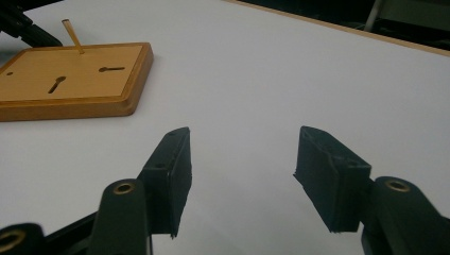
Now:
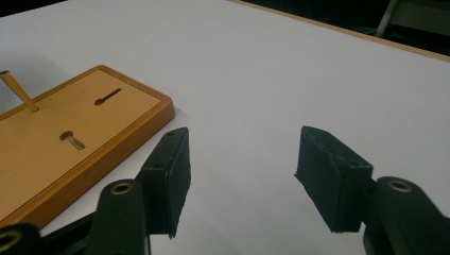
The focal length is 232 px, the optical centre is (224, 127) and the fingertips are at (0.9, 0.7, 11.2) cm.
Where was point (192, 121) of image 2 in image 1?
[191, 117]
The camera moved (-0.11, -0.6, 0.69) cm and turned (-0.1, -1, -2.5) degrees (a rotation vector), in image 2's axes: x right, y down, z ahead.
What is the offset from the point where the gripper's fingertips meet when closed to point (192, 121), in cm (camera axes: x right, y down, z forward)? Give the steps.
Match in image 1: (191, 117)
Lens distortion: small
Corrected for the turn = (191, 117) rotated by (0.1, 1, 2.5) degrees = (196, 115)
Parallax in y = 115 − 121 = -6 px, too small to triangulate
Estimated depth ≈ 23.1 cm
Right of the camera = (x − centre x) × depth ÷ focal length = (192 − 224) × 23.1 ÷ 232 = -3.2 cm
Down from the camera = (y − centre y) × depth ÷ focal length = (121 − 127) × 23.1 ÷ 232 = -0.6 cm
From the fingertips = (right, down, depth) − fingertips = (-3.2, -0.6, 23.1) − (0.9, 0.7, 11.2) = (-4.1, -1.3, 11.9) cm
Is that point where the fingertips would close? no
